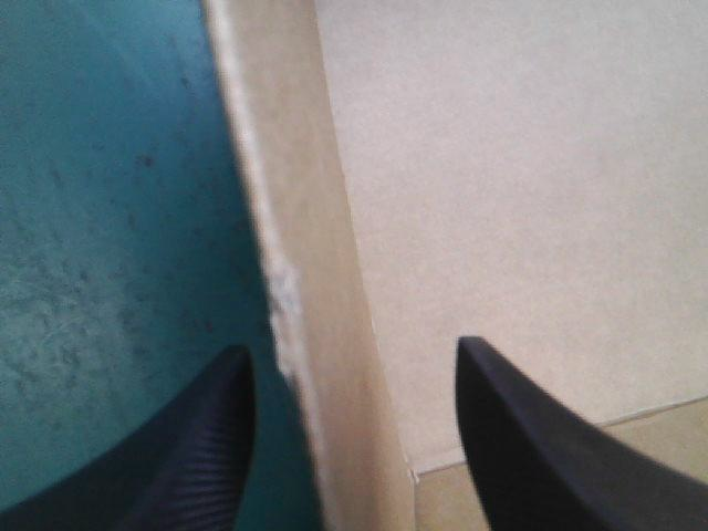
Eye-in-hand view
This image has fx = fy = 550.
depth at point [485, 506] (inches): 4.0
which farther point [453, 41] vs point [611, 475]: point [453, 41]
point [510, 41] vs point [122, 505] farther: point [510, 41]
